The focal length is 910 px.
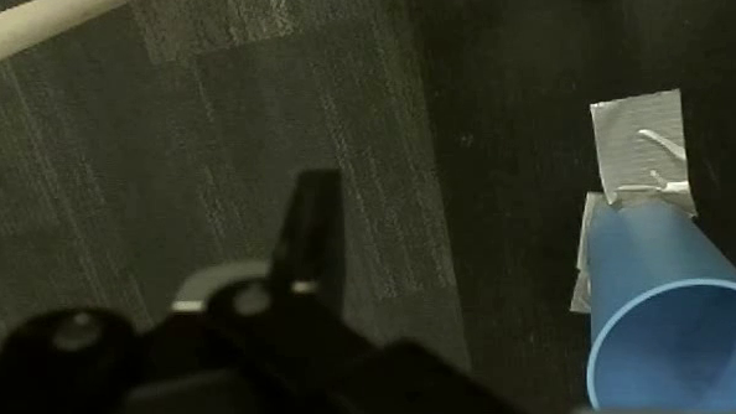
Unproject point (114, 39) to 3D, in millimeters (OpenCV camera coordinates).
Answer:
(-469, -315, 1732)

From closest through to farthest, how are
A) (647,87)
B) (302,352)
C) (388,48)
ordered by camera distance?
(302,352) → (647,87) → (388,48)

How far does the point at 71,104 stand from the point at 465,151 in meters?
1.42

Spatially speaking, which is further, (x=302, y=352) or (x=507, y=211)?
(x=507, y=211)

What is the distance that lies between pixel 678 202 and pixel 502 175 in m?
0.10

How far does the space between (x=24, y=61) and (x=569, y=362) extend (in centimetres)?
148.4

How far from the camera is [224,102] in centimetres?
174.0

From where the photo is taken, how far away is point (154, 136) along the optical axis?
178.6 cm

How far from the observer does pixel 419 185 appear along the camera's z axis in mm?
1729

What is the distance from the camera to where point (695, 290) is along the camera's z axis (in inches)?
18.61

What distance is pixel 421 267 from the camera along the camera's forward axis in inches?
70.17

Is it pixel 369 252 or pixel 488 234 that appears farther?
pixel 369 252

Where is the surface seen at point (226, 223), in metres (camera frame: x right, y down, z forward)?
(-0.276, 0.032, 1.825)

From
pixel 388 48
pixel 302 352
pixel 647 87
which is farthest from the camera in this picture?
pixel 388 48

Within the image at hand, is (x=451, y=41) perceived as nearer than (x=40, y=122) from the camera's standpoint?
Yes

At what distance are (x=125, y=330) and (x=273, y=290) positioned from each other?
0.059 feet

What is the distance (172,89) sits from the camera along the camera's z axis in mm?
1749

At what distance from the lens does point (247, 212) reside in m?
1.81

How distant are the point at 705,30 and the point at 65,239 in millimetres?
1628

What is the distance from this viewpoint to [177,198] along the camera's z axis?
5.980 ft

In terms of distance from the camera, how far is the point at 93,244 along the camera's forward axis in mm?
1883

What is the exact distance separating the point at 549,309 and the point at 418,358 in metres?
0.47

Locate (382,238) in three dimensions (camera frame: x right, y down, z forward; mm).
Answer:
(30, 61, 1776)
